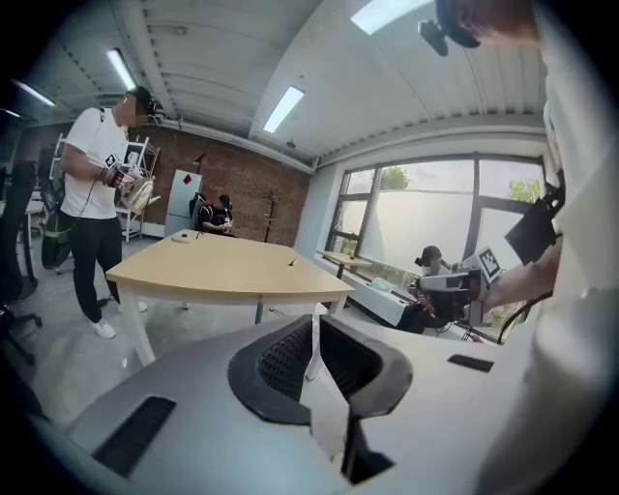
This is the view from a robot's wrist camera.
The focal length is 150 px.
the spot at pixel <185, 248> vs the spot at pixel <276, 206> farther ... the spot at pixel <276, 206>
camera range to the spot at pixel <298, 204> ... 3.69 m
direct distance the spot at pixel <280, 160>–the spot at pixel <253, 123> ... 1.10 m
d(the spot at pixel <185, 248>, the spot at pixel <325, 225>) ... 2.74 m
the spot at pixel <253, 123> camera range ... 1.99 m
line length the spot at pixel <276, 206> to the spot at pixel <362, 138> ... 2.34 m
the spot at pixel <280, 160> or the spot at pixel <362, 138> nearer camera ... the spot at pixel <362, 138>
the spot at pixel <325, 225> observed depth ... 3.12 m
